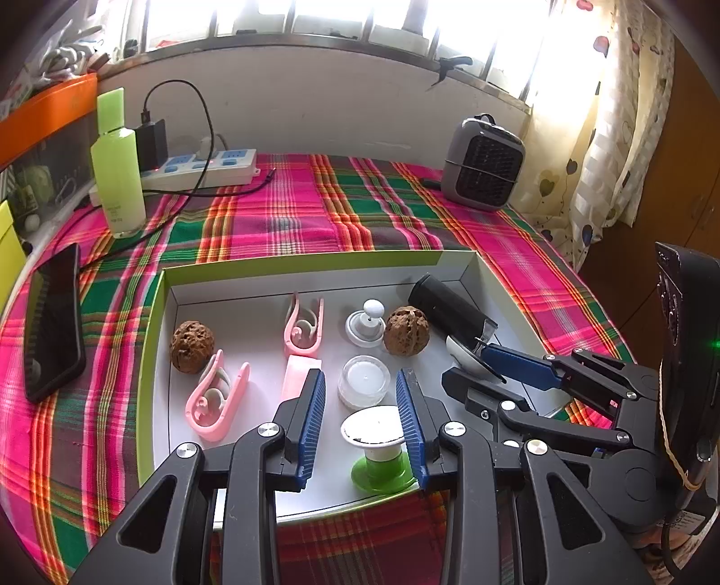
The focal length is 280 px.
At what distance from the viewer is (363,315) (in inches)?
6.61

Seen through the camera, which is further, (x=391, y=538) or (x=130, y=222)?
(x=130, y=222)

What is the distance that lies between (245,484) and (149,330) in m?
0.106

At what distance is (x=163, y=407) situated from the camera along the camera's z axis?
11.4cm

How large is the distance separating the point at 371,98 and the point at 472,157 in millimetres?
250

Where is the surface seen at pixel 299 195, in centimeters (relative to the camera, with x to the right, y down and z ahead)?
(-7.1, -12.9, 29.9)

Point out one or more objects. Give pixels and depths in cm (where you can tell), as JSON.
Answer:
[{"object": "small white jar", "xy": [363, 380], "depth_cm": 14.2}, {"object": "white knob", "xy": [367, 324], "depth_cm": 16.5}, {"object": "charger", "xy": [152, 146], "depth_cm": 23.3}, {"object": "small grey heater", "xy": [484, 164], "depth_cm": 32.0}, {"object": "phone", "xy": [54, 324]}, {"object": "green-and-white spool", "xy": [375, 432], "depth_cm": 10.0}]

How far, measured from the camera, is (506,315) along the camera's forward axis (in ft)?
0.638

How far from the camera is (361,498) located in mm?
115

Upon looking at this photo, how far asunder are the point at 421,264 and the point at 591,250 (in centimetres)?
96.1

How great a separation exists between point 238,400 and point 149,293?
4.79 inches

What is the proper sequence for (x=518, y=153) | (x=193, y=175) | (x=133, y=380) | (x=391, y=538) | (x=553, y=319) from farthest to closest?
(x=518, y=153) > (x=193, y=175) > (x=553, y=319) > (x=133, y=380) > (x=391, y=538)

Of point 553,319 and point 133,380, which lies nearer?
point 133,380

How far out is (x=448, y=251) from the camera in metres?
0.209

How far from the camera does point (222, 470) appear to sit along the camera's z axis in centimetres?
6.2

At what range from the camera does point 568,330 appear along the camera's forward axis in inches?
9.27

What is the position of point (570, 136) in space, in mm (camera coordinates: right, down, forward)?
(489, -394, 411)

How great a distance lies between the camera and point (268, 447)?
0.071 metres
